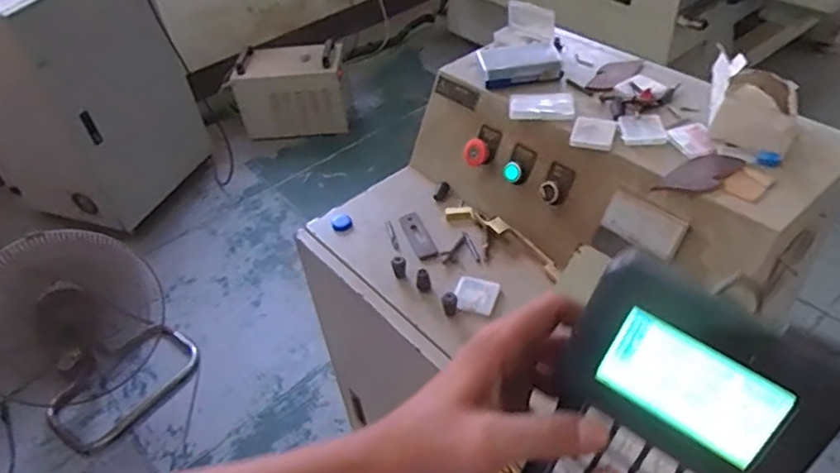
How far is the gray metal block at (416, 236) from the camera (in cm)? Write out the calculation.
Endpoints: (406, 214), (430, 258)
Real span ~ 7.5 cm
Span in the image = sqrt((430 - 406)**2 + (258 - 214)**2) = 50 px
Focal length ~ 610 px
Distance = focal length * real span / span in the image = 610 * 7.5 / 50 = 91.5 cm
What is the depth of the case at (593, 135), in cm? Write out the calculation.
Endpoints: (571, 130), (614, 137)
Real span ~ 5.7 cm
Span in the image = sqrt((614 - 571)**2 + (137 - 130)**2) = 44 px
Distance = focal length * real span / span in the image = 610 * 5.7 / 44 = 79.0 cm
